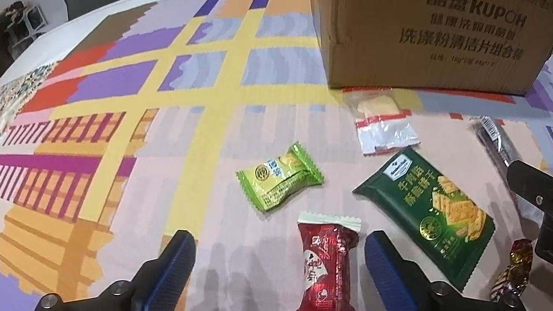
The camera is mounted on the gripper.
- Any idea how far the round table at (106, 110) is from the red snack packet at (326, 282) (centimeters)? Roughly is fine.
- Just about 26cm.
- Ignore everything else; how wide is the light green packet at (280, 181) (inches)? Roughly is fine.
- Just about 1in.
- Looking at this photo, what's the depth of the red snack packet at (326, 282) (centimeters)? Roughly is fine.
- The camera is 12cm from the red snack packet at (326, 282).
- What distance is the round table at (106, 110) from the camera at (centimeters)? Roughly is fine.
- Looks like 24cm.
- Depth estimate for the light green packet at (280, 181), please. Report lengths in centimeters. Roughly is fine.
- Its depth is about 16cm.
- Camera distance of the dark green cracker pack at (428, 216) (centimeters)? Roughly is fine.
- 14cm from the camera.
